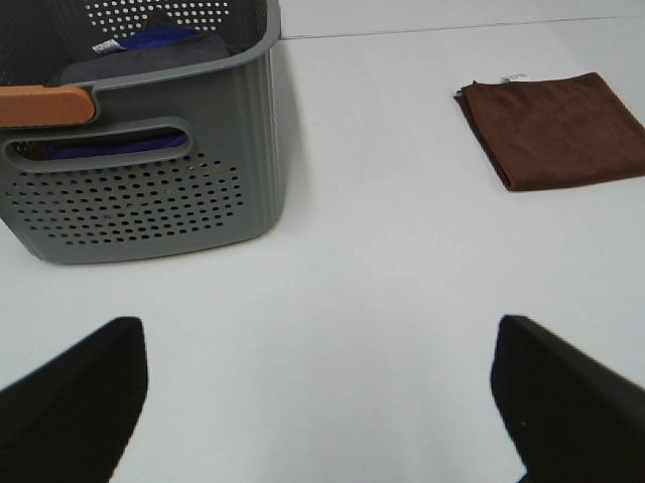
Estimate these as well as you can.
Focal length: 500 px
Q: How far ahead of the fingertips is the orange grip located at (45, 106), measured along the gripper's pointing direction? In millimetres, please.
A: 191 mm.
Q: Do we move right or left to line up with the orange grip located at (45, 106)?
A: Left.
